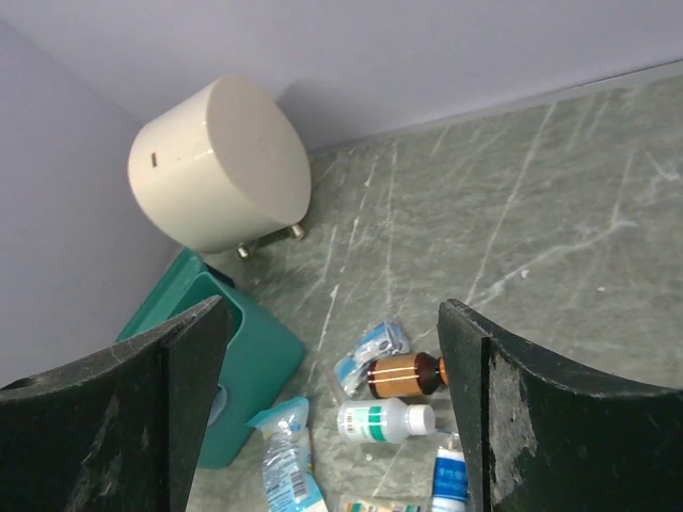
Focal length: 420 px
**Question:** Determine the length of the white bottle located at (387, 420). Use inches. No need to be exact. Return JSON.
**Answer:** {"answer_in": 4}

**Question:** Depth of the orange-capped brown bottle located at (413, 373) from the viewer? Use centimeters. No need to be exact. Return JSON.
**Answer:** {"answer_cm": 43}

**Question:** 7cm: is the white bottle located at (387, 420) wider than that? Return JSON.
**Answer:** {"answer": false}

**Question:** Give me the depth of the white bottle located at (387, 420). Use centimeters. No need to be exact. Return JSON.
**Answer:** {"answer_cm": 42}

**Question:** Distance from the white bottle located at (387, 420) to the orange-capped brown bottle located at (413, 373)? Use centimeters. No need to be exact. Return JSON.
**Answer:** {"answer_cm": 5}

